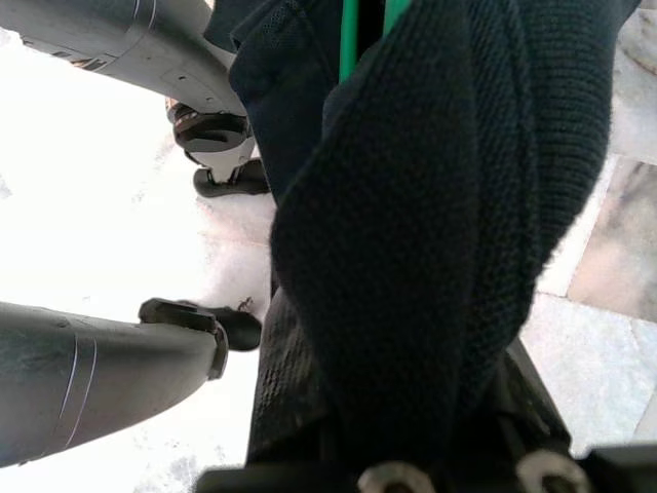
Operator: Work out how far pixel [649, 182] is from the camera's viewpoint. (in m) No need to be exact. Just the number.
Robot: 0.75
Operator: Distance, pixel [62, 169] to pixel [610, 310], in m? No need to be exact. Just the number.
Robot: 1.03
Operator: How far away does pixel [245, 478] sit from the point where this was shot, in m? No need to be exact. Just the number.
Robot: 0.06
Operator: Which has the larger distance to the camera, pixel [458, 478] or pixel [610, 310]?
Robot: pixel [610, 310]
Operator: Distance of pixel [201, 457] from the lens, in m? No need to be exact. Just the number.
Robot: 0.69
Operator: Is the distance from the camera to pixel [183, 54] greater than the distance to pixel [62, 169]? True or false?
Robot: false
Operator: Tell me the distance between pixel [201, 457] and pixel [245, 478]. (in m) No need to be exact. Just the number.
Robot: 0.74
